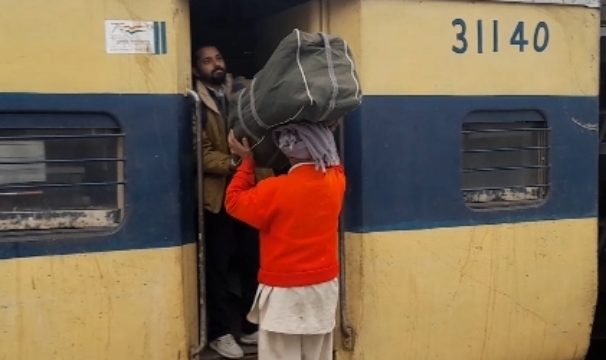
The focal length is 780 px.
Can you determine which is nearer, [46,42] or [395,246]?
[46,42]

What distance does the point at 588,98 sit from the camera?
4545 mm

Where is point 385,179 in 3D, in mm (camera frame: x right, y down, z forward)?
(400, -3, 3887)

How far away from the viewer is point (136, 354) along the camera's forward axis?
10.8 ft

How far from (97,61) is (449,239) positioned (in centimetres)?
199

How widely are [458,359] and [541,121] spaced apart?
137cm

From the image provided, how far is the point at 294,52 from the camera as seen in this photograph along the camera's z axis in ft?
10.1

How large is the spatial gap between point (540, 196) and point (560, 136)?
349 mm

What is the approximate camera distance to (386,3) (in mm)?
3859

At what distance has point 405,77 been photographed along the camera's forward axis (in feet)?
12.9

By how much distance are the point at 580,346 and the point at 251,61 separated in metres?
2.50

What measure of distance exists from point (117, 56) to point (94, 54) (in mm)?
100

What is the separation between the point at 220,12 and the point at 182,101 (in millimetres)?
1166

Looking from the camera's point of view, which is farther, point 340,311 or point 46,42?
point 340,311

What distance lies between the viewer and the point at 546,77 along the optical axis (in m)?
4.39

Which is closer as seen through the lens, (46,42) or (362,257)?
(46,42)

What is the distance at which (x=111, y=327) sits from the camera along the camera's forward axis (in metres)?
3.24

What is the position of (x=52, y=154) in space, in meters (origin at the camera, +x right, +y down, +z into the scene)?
(-1.04, -0.11, 3.17)

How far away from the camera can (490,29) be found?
4195mm

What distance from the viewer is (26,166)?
312 cm

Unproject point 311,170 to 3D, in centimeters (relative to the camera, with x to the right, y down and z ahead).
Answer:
(3, -4, 310)
